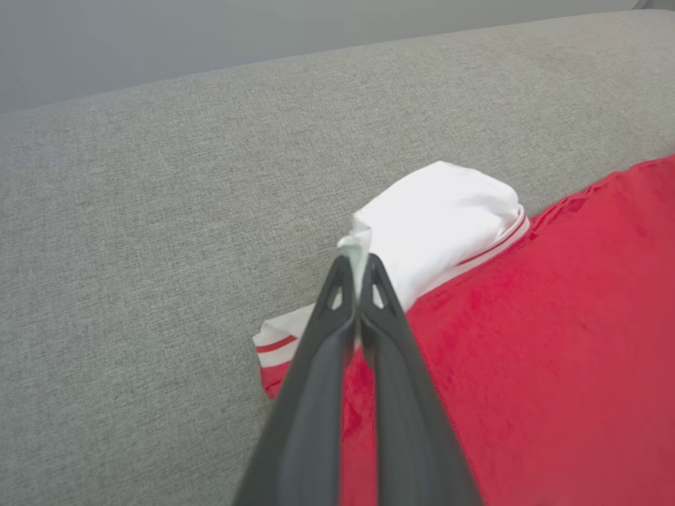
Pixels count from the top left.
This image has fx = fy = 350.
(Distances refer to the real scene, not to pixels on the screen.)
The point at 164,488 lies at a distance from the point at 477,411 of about 0.156 m.
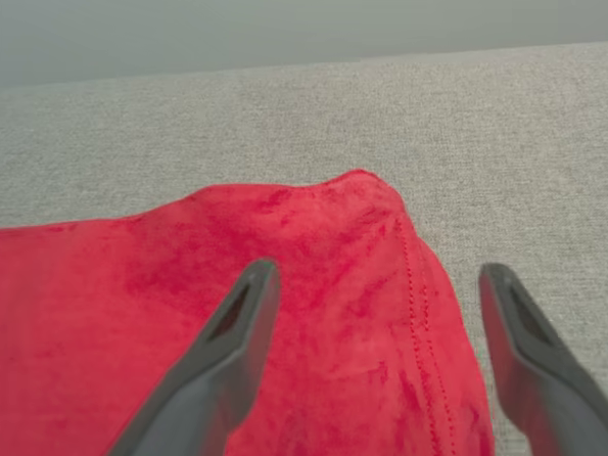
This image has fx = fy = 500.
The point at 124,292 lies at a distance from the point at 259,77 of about 0.197 m.
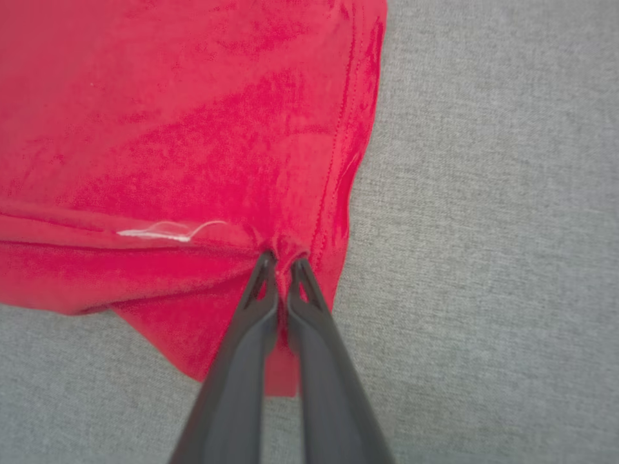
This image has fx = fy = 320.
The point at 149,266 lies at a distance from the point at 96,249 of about 0.031 m.
